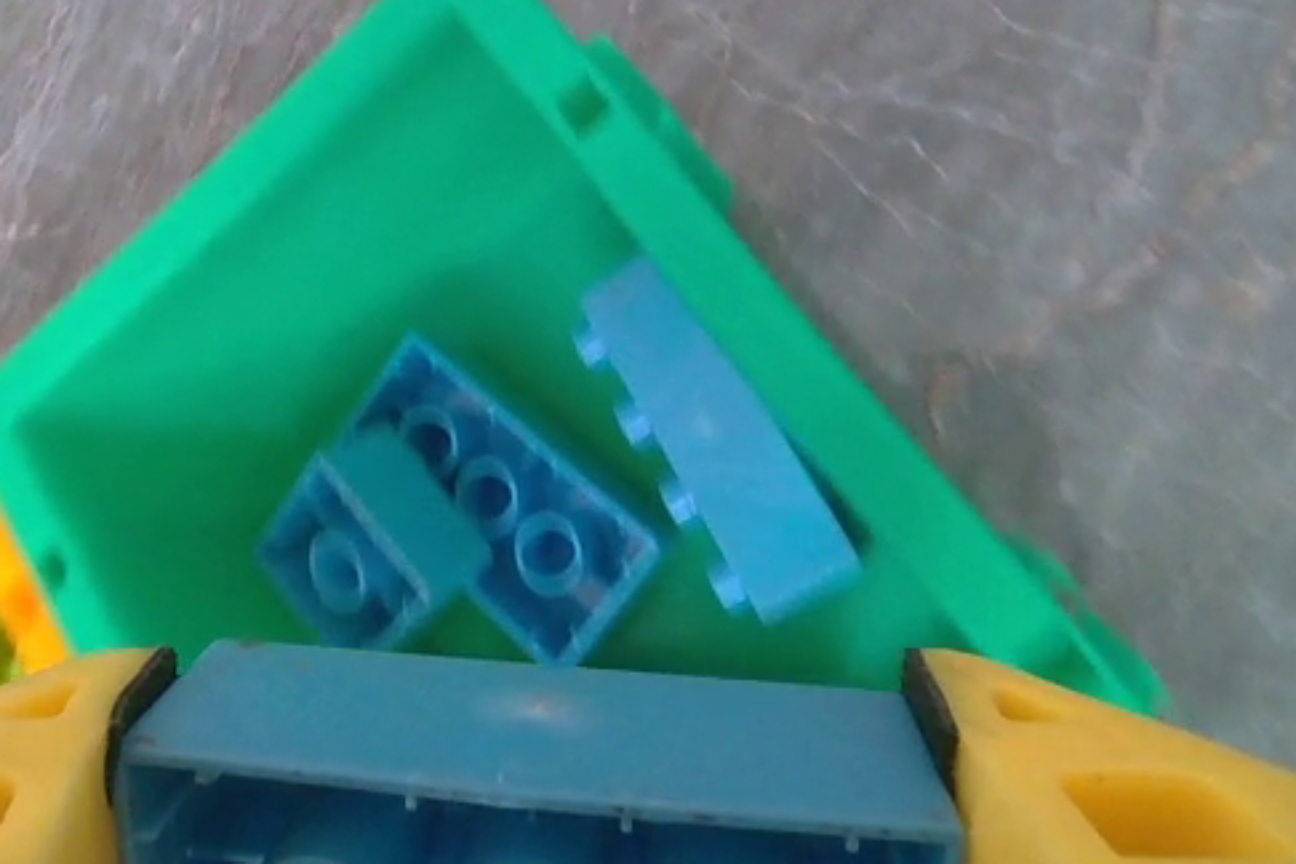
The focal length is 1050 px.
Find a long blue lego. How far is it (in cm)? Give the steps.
Location: (534, 753)
Edges: (121, 806), (953, 806)
Apparent span = 953 - 121 = 832 px
Physical span ≈ 6.1 cm
Depth = focal length · physical span / apparent span = 1050 · 6.1 / 832 = 7.7 cm
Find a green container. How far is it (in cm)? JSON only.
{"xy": [278, 262], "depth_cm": 17.3}
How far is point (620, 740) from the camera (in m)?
0.077
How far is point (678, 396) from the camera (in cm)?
17.6
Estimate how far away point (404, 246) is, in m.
0.193
